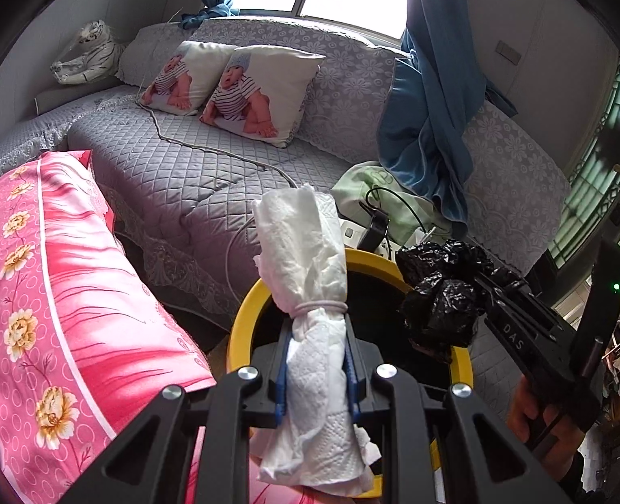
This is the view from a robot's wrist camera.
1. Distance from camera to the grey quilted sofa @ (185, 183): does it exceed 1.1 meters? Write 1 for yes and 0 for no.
0
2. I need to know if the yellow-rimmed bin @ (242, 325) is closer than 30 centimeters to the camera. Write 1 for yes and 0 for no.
1
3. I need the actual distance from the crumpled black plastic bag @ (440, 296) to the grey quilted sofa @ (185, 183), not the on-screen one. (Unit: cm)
A string stretched from the crumpled black plastic bag @ (440, 296) to the grey quilted sofa @ (185, 183) would measure 51.1 centimeters.
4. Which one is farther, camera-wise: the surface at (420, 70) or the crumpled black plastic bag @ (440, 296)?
For the surface at (420, 70) versus the crumpled black plastic bag @ (440, 296), the deeper object is the surface at (420, 70).
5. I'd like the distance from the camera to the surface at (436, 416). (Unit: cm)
Seen from the camera, the surface at (436, 416) lies at a depth of 5.9 centimeters.
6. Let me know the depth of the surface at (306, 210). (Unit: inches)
From the viewpoint of this photo, the surface at (306, 210) is 5.1 inches away.
